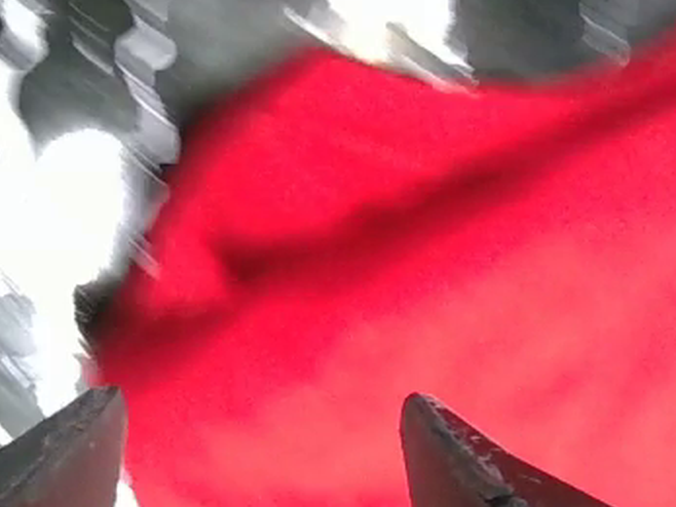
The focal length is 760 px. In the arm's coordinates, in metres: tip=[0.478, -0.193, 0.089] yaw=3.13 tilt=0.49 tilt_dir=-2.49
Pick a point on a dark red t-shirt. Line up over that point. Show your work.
Dark red t-shirt: at (534, 256)
Where the gripper would land: (166, 248)
Gap right in the picture ≈ 0.109 m
Gap up in the picture ≈ -0.015 m
Picture right, in the arm's axes = (cos(yaw), sin(yaw)) = (cos(3.13), sin(3.13)) = (-1.000, 0.012)
Picture up, in the arm's axes = (-sin(yaw), cos(yaw)) = (-0.012, -1.000)
Move = gap right * picture right + gap up * picture up = 0.109 * (-1.000, 0.012) + (-0.015) * (-0.012, -1.000) = (-0.109, 0.016) m
Goal = tip + move = (0.478, -0.193) + (-0.109, 0.016) = (0.369, -0.177) m
Length of the move = sqrt((-0.109)^2 + 0.016^2) = 0.110 m
Lined up already (within 0.02 m)? 0.110 >= 0.02, so no
